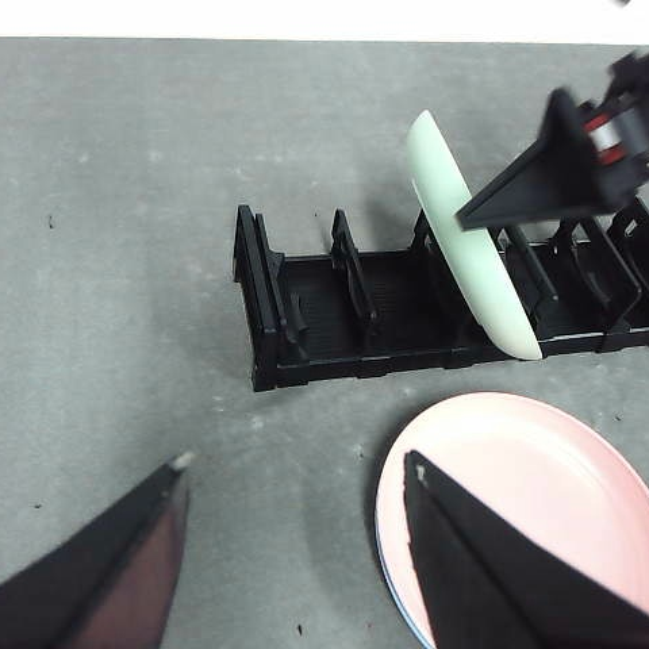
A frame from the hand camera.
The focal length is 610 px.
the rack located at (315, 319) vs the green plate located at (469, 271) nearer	The green plate.
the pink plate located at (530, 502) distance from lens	43.5 centimeters.
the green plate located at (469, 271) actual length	17.2 centimeters.
